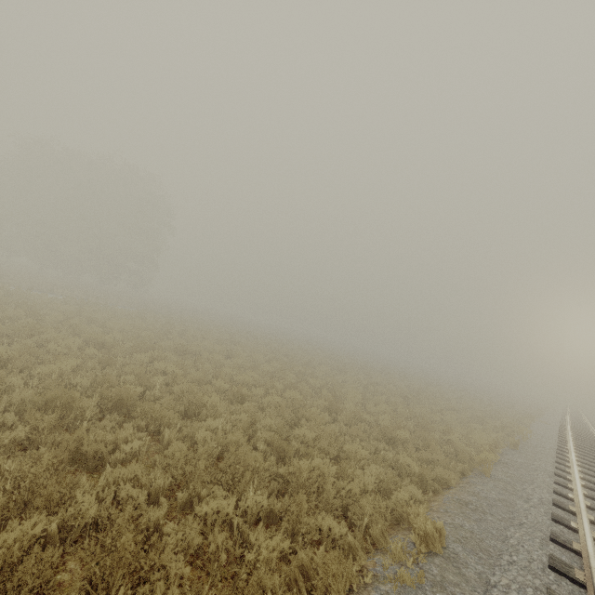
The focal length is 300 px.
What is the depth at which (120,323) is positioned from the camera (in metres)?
16.0

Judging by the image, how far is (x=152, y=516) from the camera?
376 cm

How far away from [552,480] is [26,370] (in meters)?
14.5

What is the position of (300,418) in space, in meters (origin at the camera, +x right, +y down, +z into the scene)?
(0.10, 3.77, 9.24)

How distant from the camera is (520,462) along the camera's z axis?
10.0m

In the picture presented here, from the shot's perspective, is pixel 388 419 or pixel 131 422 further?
pixel 388 419

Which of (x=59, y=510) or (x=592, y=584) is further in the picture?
(x=592, y=584)

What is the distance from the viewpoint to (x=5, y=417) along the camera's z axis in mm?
5035

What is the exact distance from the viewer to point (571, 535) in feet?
18.1

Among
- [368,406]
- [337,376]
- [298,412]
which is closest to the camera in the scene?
[298,412]

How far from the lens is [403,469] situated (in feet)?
23.9

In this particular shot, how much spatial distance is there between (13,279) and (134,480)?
29.0 m

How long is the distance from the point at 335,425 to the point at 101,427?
608 centimetres

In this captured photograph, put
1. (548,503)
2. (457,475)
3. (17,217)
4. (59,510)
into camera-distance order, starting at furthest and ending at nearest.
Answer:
(17,217), (457,475), (548,503), (59,510)

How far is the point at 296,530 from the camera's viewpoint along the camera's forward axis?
435 cm

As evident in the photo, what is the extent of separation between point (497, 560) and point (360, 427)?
5398 millimetres

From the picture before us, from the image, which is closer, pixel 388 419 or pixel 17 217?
pixel 388 419

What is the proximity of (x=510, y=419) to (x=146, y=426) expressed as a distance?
21958mm

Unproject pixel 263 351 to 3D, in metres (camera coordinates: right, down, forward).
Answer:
(-2.21, 3.54, 19.39)

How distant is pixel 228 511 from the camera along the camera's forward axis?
404cm
